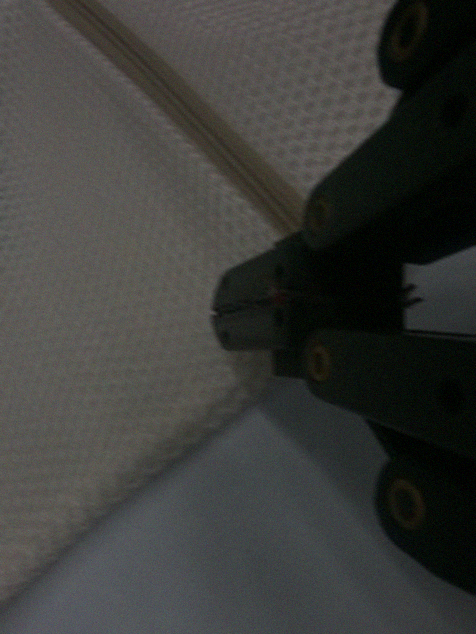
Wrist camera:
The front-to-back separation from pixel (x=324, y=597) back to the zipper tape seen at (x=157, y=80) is 2in.
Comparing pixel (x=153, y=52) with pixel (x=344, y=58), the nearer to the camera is pixel (x=344, y=58).
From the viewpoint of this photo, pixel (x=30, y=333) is 5in away.
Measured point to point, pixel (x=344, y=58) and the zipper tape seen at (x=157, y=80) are 2in apart.
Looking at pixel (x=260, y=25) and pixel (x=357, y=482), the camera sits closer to pixel (x=357, y=482).
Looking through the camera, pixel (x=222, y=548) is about 4in away.
